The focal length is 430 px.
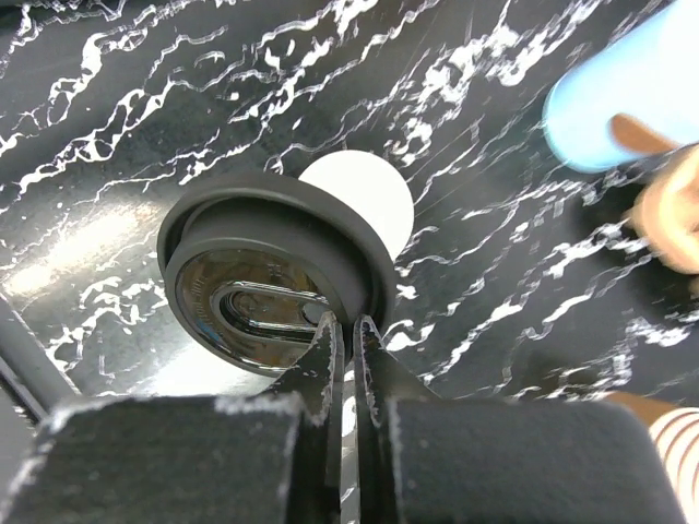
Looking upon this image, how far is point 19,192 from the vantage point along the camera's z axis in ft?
1.168

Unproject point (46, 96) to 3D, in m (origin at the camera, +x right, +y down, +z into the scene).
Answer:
(-0.260, -0.144, 0.358)

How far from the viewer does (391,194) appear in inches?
12.09

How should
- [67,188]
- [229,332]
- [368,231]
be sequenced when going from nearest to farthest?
1. [368,231]
2. [229,332]
3. [67,188]

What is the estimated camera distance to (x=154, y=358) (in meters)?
0.374

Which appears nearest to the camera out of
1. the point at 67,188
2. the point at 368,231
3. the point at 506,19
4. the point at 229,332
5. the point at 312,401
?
the point at 312,401

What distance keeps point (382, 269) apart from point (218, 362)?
289mm

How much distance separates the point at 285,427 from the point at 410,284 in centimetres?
36.7

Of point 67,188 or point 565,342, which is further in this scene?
point 565,342

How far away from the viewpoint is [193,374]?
37.9 cm

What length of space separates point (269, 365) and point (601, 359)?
39.8cm

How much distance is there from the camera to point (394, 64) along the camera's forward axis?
40.1cm

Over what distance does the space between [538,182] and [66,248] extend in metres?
0.440

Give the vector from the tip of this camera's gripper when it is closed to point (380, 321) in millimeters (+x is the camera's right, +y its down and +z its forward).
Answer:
(11, 0, 1)

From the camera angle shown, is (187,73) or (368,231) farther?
(187,73)

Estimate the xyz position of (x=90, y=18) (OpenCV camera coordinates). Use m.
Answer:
(-0.226, -0.213, 0.362)

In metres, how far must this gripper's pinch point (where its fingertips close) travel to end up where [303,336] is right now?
0.018

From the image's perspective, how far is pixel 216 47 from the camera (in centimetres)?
37.7

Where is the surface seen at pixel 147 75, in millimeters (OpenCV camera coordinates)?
(-180, -166, 370)

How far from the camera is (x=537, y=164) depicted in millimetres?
423

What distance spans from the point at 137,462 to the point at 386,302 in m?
0.117

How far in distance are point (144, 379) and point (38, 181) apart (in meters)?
0.191

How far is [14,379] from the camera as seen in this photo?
35.8 cm

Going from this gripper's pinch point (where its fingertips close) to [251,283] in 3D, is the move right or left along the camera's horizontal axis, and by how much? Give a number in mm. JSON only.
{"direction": "left", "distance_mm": 31}

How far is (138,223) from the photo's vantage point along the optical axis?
370mm

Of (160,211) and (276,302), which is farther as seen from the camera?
(160,211)

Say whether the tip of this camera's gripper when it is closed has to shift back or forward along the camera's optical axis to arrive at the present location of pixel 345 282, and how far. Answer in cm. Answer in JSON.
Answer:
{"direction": "back", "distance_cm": 1.8}
